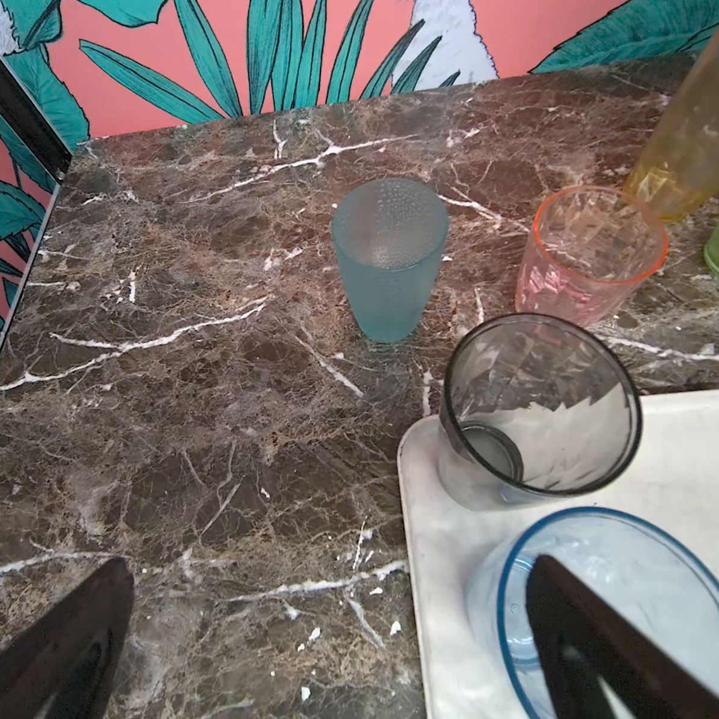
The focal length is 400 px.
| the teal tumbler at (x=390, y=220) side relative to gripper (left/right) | right |
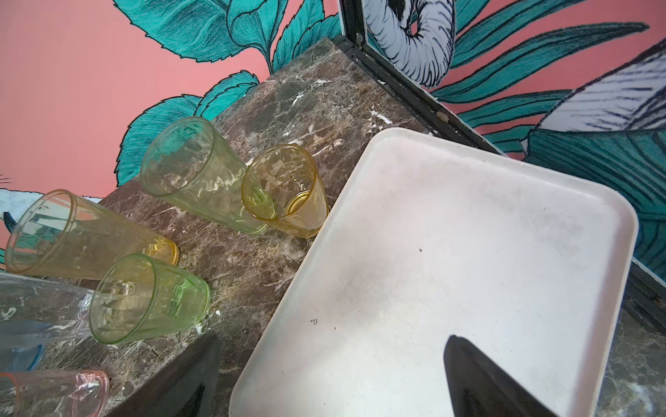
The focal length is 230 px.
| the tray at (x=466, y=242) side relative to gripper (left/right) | right |
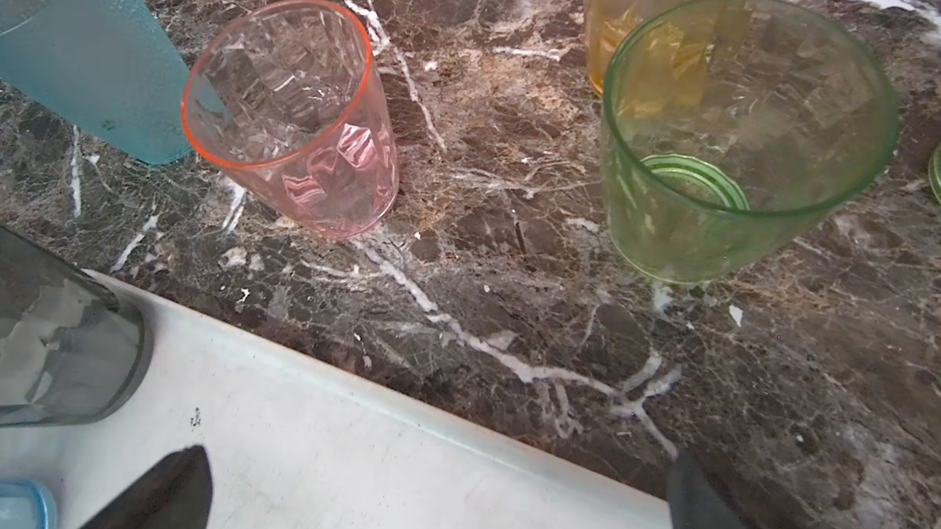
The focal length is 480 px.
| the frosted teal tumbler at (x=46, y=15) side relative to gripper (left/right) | left |
